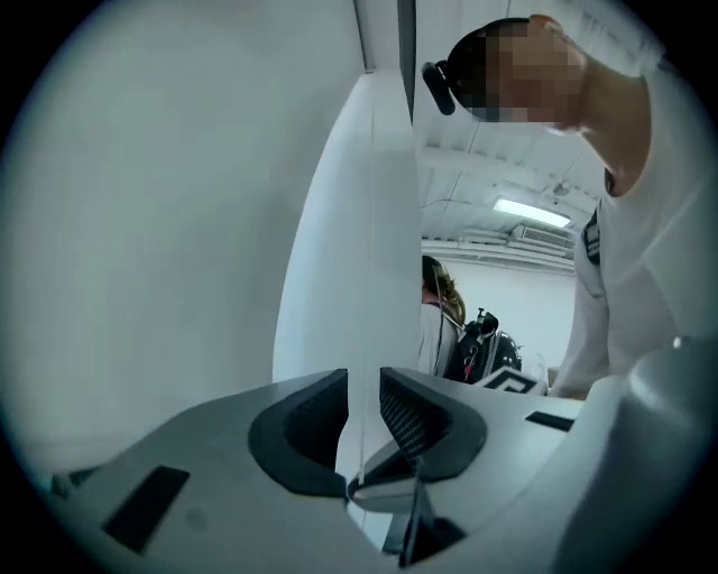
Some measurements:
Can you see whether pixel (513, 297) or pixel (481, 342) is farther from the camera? Pixel (513, 297).
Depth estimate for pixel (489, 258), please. 2.32 metres.
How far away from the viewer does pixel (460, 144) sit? 1.10 metres.
